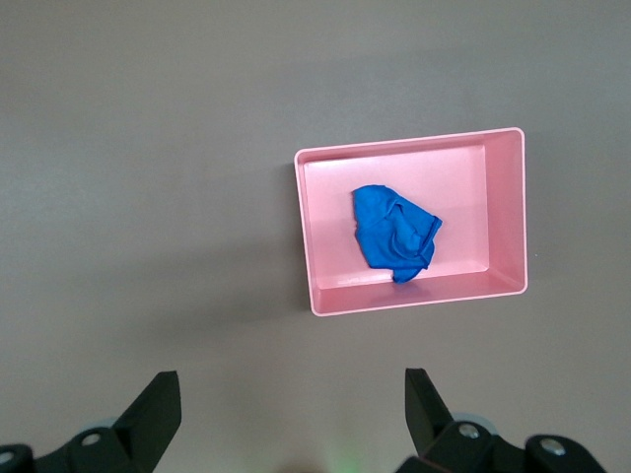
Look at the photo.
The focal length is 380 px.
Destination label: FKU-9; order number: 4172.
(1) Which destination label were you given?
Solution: The destination label is FKU-9.
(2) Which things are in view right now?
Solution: A pink bin, a blue cloth, a grey surface and two black gripper fingers.
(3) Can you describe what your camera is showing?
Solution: A pink rectangular bin holding a crumpled blue cloth sits on a plain grey surface, with two black gripper fingers at the bottom of the view.
(4) I want to know how far the bin at (306, 246) is from the camera. I need it in cm.
Solution: 56.0
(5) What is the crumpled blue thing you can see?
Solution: A piece of cloth
